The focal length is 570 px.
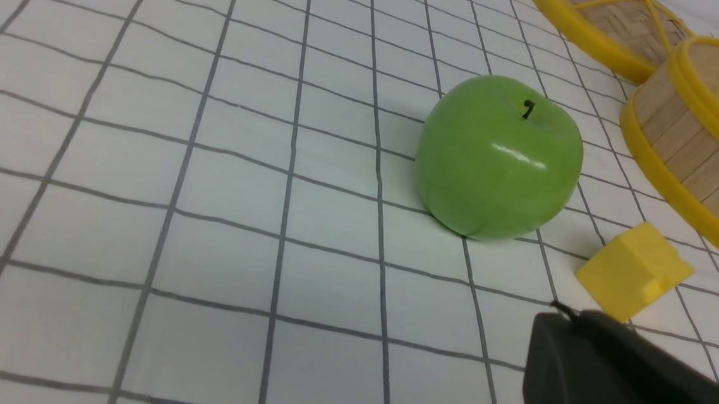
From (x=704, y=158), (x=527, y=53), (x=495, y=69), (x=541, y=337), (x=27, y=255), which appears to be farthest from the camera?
(x=527, y=53)

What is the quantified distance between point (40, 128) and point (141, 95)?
49 millimetres

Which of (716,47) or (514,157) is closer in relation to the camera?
(514,157)

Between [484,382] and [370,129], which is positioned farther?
[370,129]

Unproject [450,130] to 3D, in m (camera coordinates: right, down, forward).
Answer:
(0.041, -0.032, 0.257)

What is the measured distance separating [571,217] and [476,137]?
12.4 cm

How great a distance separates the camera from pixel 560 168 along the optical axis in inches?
10.01

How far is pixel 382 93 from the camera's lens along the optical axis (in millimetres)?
350

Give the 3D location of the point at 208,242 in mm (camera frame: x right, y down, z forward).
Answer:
(-60, 16, 228)

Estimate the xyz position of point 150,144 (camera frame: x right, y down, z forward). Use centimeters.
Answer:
(-9.2, -2.5, 25.0)

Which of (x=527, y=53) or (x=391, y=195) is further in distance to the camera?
(x=527, y=53)

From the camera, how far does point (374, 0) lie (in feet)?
1.400

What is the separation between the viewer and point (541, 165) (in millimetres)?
249

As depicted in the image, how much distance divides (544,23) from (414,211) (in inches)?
13.07

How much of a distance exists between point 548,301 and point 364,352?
0.360 ft

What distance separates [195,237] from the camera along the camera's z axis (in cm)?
22.7

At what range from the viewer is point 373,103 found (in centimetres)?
33.9

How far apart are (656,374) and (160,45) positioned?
275mm

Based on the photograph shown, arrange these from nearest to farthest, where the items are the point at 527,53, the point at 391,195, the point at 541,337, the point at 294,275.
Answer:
the point at 541,337 → the point at 294,275 → the point at 391,195 → the point at 527,53

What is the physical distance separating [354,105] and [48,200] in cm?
17.3

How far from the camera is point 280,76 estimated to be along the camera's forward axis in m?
0.320

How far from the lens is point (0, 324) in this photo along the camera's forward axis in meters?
0.177

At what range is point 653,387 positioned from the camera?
9.0 cm
